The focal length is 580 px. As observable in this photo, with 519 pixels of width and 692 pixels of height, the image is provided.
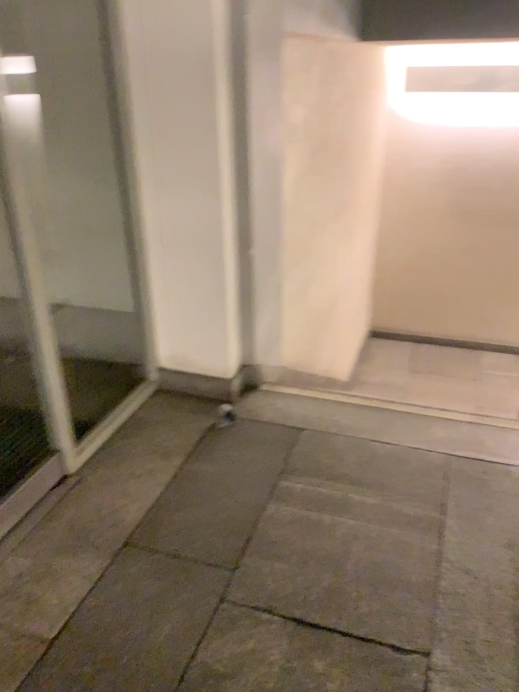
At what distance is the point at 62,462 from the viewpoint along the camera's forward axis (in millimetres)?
2061

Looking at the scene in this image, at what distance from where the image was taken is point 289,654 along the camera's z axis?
4.73ft

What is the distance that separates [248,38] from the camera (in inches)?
81.9

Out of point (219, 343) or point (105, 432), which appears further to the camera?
point (219, 343)

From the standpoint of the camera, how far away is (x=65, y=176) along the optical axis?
2.47 meters

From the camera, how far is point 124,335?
278cm

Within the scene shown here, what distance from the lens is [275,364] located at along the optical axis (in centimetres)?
300

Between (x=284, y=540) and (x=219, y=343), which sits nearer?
(x=284, y=540)

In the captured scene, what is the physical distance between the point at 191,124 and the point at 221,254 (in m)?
0.50

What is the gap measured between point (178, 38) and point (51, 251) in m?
1.13

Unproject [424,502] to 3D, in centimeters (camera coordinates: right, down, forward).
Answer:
(55, 55, 193)

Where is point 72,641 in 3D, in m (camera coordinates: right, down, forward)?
(-0.48, 0.78, 1.49)

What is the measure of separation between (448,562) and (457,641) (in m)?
0.26

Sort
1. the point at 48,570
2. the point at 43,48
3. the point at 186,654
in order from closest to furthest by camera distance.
the point at 186,654
the point at 48,570
the point at 43,48

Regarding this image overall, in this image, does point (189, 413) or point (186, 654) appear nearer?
point (186, 654)

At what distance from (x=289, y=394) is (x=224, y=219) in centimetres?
81

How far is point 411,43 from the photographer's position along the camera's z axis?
375 centimetres

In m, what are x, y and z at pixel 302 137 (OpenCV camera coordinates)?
(0.20, -0.89, 2.57)

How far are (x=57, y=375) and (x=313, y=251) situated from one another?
1385 mm

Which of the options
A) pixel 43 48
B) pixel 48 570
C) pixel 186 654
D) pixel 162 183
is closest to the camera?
pixel 186 654

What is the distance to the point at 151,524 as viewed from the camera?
1861mm

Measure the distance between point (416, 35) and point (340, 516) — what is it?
126 inches

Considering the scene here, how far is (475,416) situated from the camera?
2365 mm
